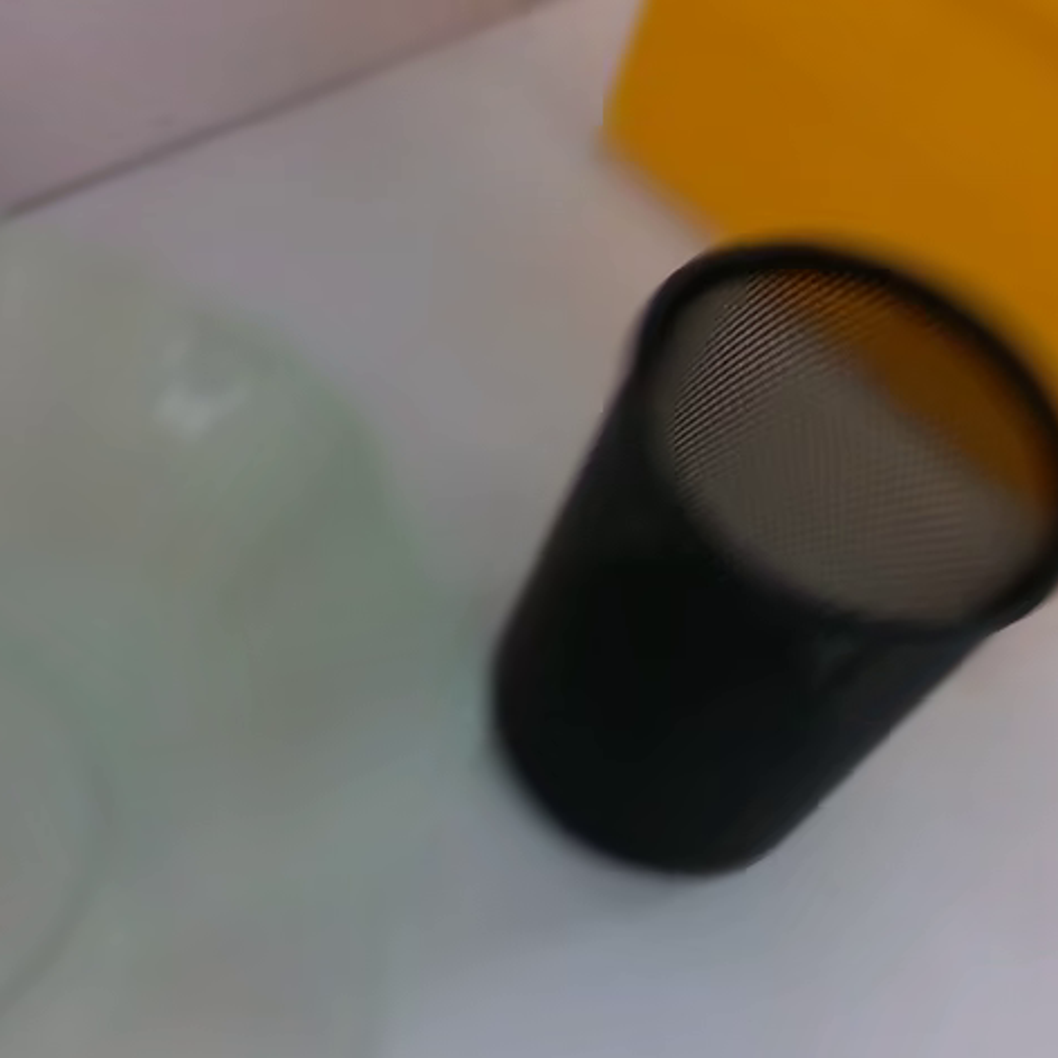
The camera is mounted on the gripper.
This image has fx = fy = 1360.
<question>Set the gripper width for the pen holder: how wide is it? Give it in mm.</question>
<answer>73 millimetres</answer>
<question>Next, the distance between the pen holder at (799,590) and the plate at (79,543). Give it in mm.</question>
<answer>164 millimetres</answer>
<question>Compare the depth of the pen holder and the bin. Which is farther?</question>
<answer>The bin</answer>
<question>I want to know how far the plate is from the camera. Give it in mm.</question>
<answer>302 millimetres</answer>
